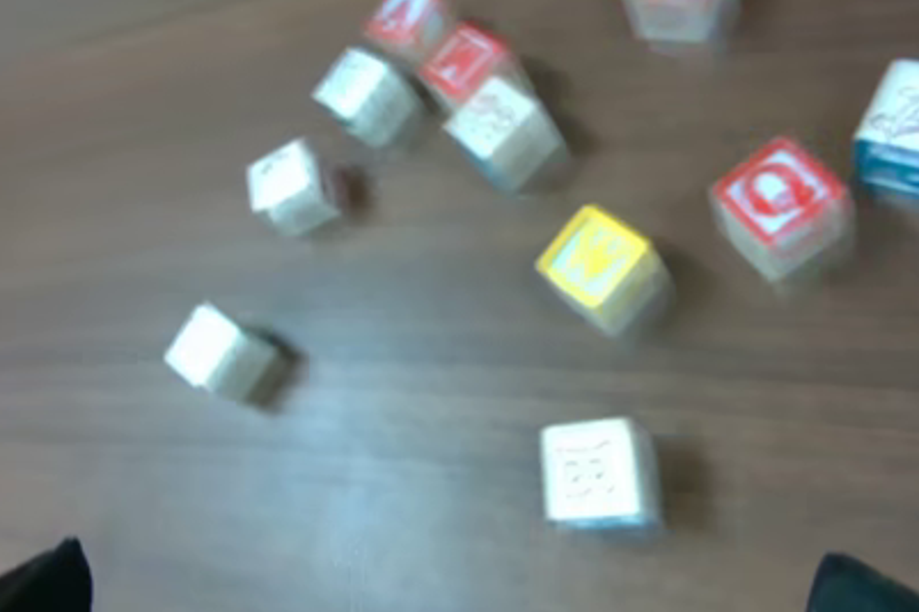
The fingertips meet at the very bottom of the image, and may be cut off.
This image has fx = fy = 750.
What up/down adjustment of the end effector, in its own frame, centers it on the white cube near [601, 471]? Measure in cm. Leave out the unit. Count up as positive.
-6.8

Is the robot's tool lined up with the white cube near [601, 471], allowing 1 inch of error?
no

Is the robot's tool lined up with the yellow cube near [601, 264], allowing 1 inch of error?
no

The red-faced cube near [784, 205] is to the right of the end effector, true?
yes

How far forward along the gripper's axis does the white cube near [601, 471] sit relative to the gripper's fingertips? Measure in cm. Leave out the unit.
11.8

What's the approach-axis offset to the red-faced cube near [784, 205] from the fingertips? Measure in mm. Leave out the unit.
158

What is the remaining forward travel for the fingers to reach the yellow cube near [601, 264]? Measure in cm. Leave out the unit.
16.8

